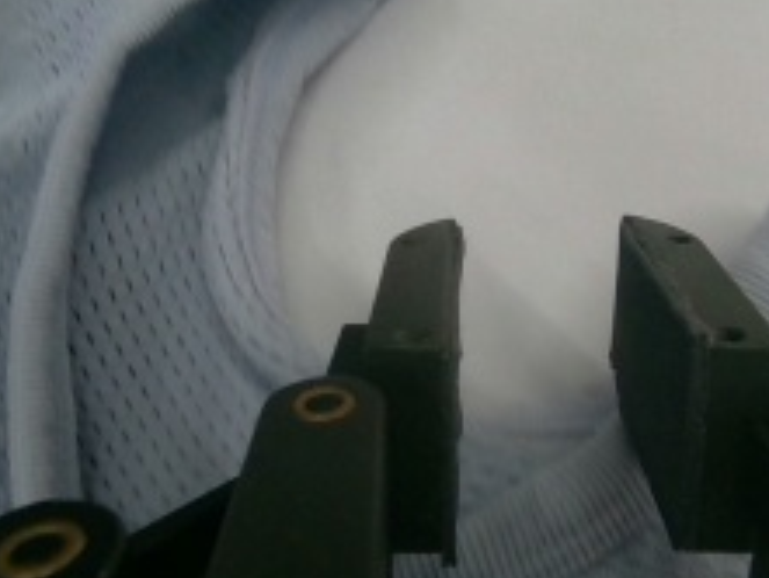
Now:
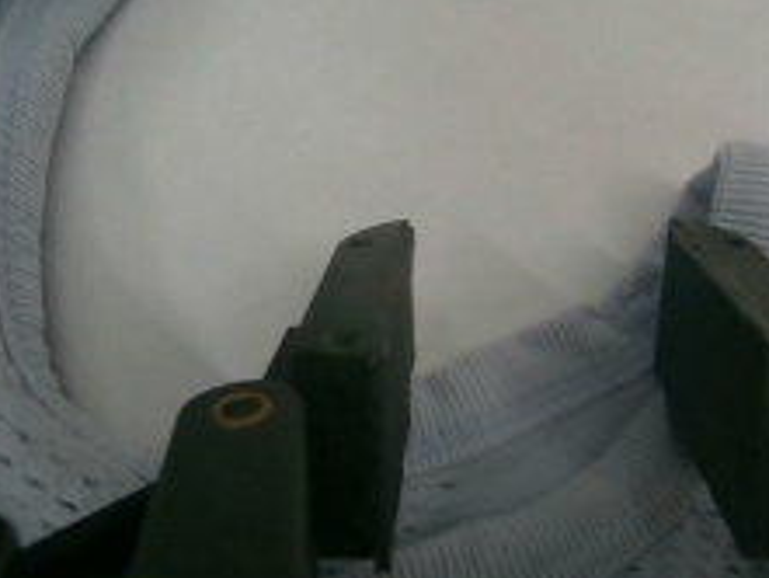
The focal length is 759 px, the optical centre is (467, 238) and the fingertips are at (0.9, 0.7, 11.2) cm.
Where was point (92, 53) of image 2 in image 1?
[317, 83]
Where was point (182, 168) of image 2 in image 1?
[389, 182]
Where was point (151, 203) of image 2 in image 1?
[362, 209]
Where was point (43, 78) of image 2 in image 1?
[282, 98]
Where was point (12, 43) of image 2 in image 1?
[265, 67]
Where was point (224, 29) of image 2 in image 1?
[429, 75]
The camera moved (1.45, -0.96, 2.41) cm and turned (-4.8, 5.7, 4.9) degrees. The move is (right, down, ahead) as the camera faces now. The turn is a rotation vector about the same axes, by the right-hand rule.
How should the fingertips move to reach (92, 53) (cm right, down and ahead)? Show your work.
Match in image 1: (317, 83)
Lens distortion: small
Corrected for the turn = (317, 83) rotated by (4.8, -5.7, -4.9) degrees = (216, 28)
Shift in x = 216 - 92 = 124 px
Pixels from centre = 216 - 467 = -251 px
Depth = (focal length * move right - pixels from centre * move ahead) / shift = (759 * 1.45 - (-251) * 2.41) / 124 = (1100.55 - (-604.91)) / 124 = 1705.46 / 124 = 13.8 cm
Right of the camera = (x - centre x) * depth / focal length = (92 - 467) * 13.8 / 759 = -6.8 cm
Down from the camera = (y - centre y) * depth / focal length = (53 - 238) * 13.8 / 759 = -3.4 cm
Offset = (right, down, depth) - fingertips = (-6.8, -3.4, 13.8) - (0.9, 0.7, 11.2) = (-7.7, -4.1, 2.6) cm
Is that point where the fingertips would close? no
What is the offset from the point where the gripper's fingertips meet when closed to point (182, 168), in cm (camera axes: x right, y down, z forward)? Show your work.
Match in image 1: (389, 182)
Lens distortion: small
Corrected for the turn = (389, 182) rotated by (4.8, -5.7, -4.9) degrees = (303, 127)
Shift in x = 303 - 182 = 121 px
Pixels from centre = 303 - 467 = -164 px
Depth = (focal length * move right - pixels from centre * move ahead) / shift = (759 * 1.45 - (-164) * 2.41) / 121 = (1100.55 - (-395.24)) / 121 = 1495.79 / 121 = 12.4 cm
Right of the camera = (x - centre x) * depth / focal length = (182 - 467) * 12.4 / 759 = -4.7 cm
Down from the camera = (y - centre y) * depth / focal length = (168 - 238) * 12.4 / 759 = -1.1 cm
Offset = (right, down, depth) - fingertips = (-4.7, -1.1, 12.4) - (0.9, 0.7, 11.2) = (-5.6, -1.8, 1.2) cm
Is that point where the fingertips would close? no
